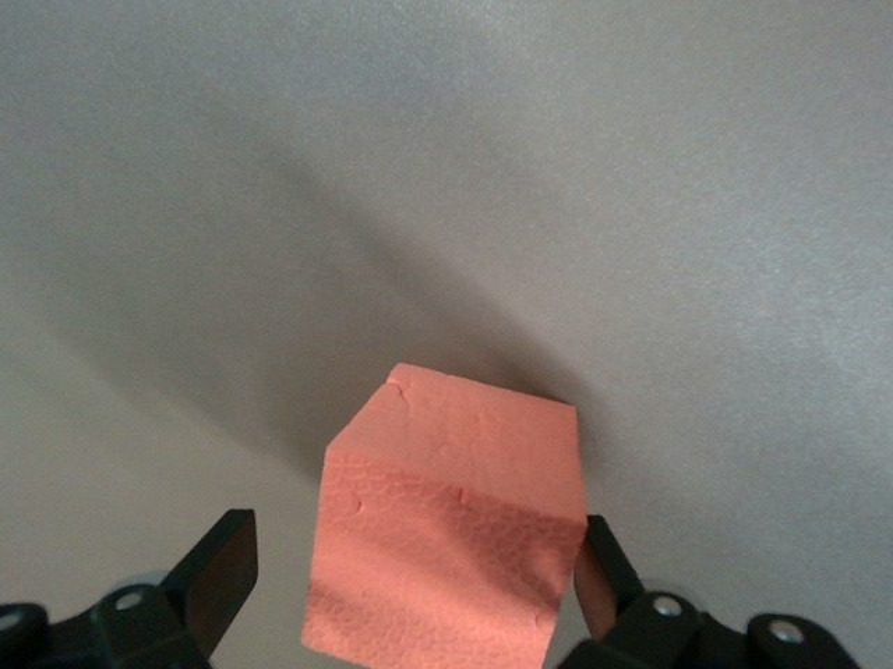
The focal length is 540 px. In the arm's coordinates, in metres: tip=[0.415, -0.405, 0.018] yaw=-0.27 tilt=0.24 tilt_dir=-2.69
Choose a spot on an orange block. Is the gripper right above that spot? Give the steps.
Orange block: at (451, 523)
Going straight down, the gripper lands at: (416, 544)
Error right in the picture: about 0.018 m
Error up in the picture: about 0.033 m
Picture right, in the arm's axes = (cos(yaw), sin(yaw)) = (cos(-0.27), sin(-0.27)) = (0.964, -0.267)
Picture up, in the arm's axes = (-sin(yaw), cos(yaw)) = (0.267, 0.964)
Move = error right * picture right + error up * picture up = 0.018 * (0.964, -0.267) + 0.033 * (0.267, 0.964) = (0.026, 0.027) m
Target = tip + move = (0.415, -0.405) + (0.026, 0.027) = (0.441, -0.378) m
Length of the move = sqrt(0.026^2 + 0.027^2) = 0.037 m
Lined up (within 0.02 m)? 0.037 >= 0.02, so no
